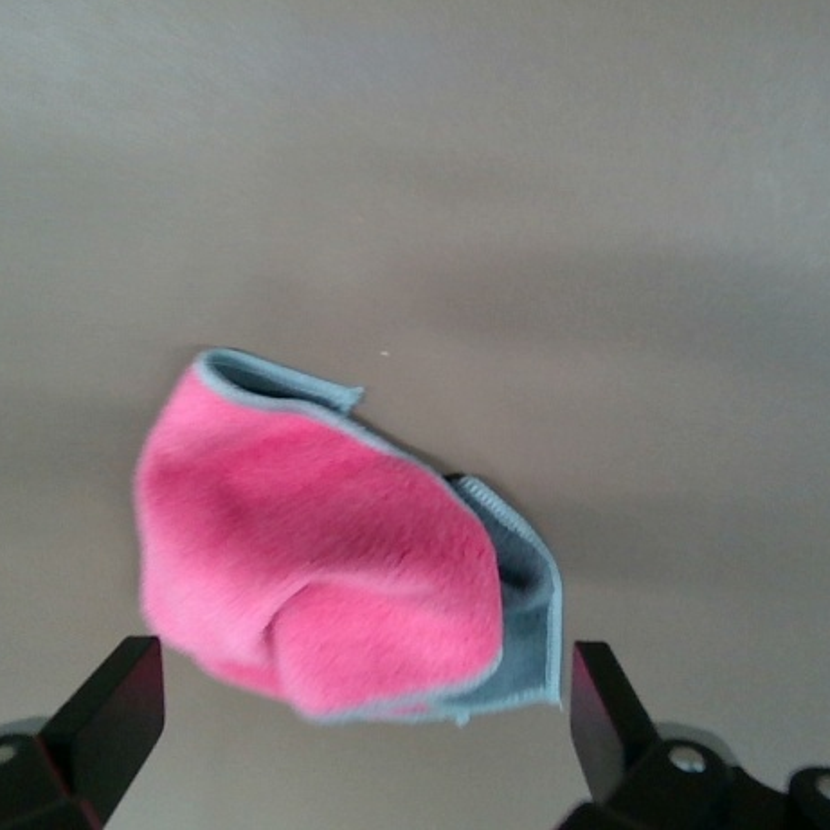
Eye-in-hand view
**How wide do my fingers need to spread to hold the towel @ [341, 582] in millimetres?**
98 millimetres

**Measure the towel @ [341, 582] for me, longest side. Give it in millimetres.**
181 millimetres

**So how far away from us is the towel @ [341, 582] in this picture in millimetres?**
219 millimetres

